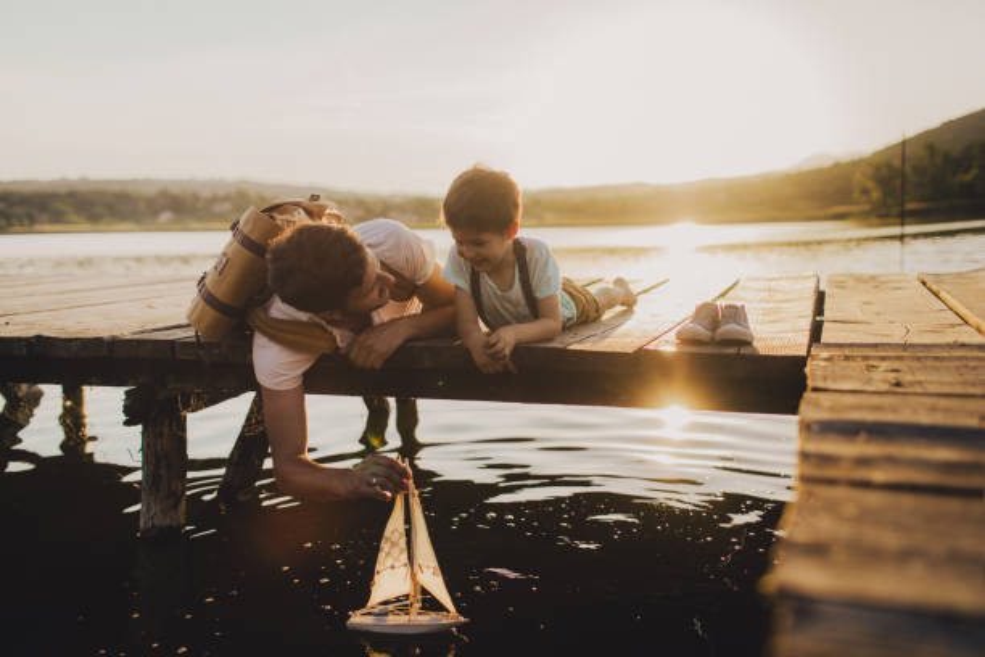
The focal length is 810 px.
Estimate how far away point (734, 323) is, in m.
3.979
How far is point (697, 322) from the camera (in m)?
4.027
